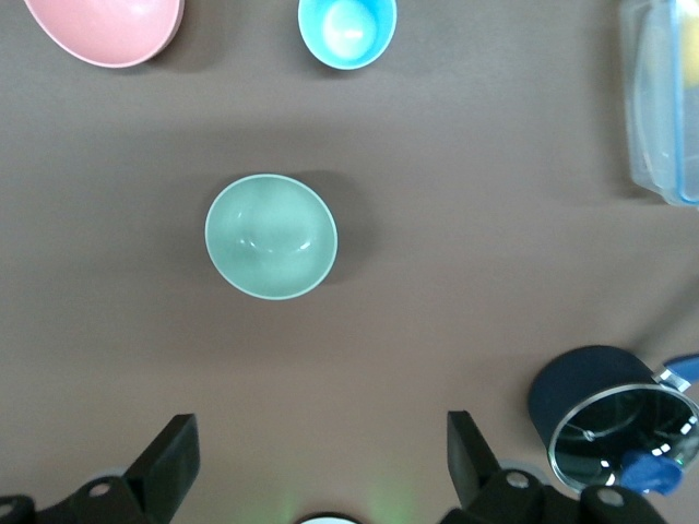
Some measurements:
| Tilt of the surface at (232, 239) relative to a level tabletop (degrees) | 49 |
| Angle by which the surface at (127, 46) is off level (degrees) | 47 |
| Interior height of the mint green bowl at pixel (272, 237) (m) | 0.039 |
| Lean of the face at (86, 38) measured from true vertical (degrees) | 39 |
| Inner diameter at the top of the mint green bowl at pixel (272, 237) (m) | 0.125 |
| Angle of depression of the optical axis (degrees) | 68 |
